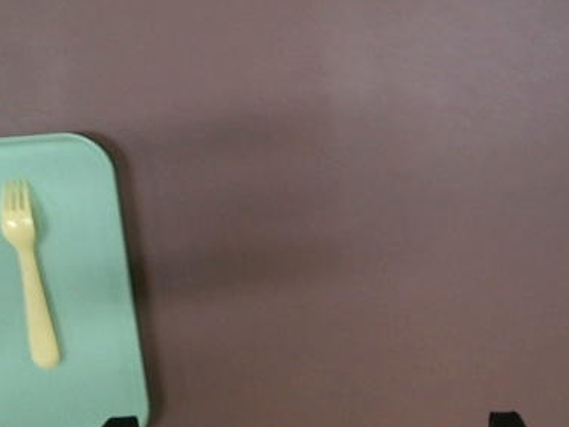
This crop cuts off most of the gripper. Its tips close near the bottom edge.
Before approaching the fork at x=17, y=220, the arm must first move 257 mm to the left and 13 mm up.
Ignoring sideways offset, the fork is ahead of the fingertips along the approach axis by 313 mm.
